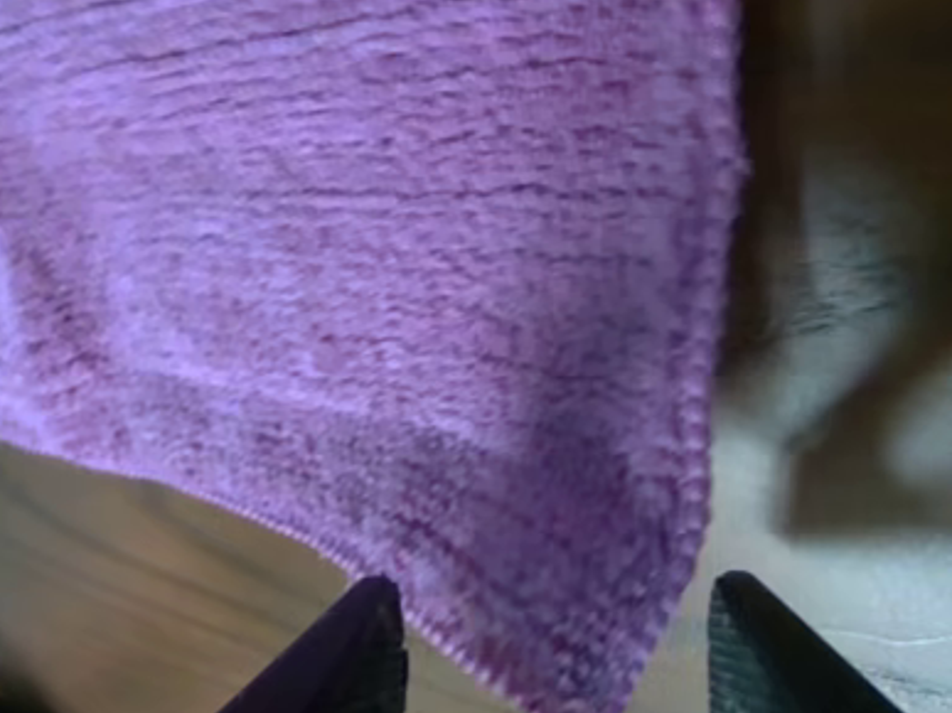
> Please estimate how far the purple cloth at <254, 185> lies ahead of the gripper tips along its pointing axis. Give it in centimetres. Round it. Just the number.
4
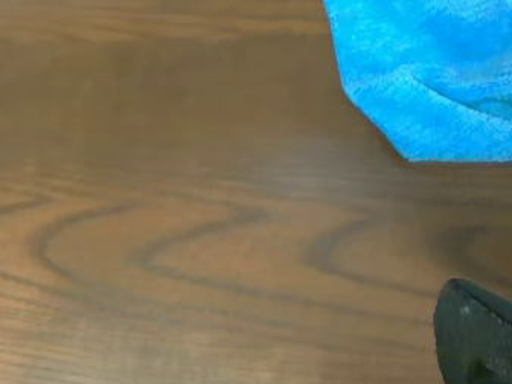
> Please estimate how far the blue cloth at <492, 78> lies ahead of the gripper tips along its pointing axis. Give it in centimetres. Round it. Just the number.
29
